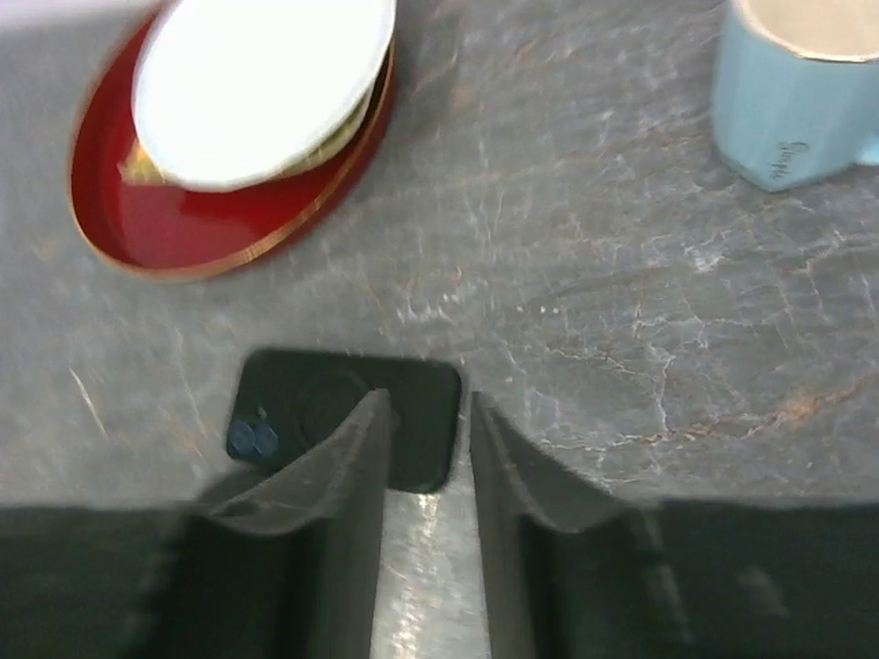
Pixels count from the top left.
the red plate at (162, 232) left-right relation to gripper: left
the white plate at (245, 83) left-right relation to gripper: left
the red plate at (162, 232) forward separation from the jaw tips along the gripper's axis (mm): 258
